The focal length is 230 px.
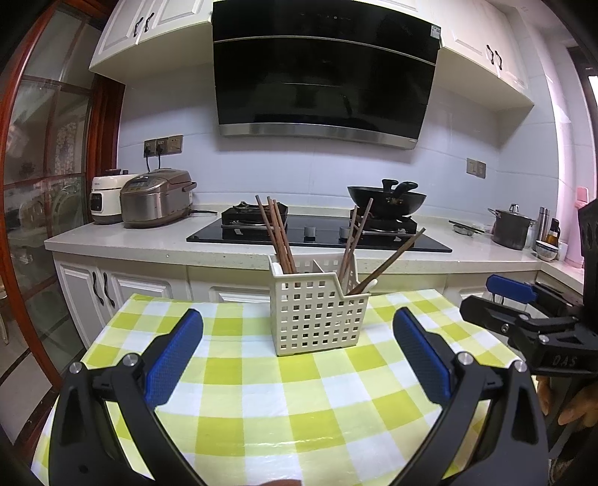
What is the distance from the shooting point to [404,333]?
91 millimetres

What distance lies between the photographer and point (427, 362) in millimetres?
68

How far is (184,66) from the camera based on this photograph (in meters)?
0.848

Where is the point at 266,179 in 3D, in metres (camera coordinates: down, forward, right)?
(-0.316, 1.053, -0.150)

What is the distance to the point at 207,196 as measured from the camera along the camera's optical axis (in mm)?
1072

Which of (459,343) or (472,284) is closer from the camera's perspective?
(459,343)

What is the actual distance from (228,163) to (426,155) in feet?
3.314

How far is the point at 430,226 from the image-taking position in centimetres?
99.0

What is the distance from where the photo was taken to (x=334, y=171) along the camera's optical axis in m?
1.042

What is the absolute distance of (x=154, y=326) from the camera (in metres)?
0.368

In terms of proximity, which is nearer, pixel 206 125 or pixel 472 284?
pixel 472 284

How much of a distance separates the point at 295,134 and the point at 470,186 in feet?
3.430

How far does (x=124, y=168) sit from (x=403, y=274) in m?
1.464

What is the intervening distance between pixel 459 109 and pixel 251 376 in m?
1.528

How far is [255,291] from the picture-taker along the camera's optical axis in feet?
1.905

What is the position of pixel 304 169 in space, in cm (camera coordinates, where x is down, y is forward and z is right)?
(-35.9, 104.0, 3.1)

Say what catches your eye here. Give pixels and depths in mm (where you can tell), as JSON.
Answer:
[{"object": "black hob", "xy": [317, 231]}, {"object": "wok", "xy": [387, 198], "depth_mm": 681}, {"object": "white counter", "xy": [149, 231], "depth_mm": 686}, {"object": "yellow-green checked cloth", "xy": [280, 403], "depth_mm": 249}, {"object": "rice cooker", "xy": [157, 198], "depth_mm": 719}, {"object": "steel pot", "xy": [510, 228]}]

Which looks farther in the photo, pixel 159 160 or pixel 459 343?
pixel 159 160
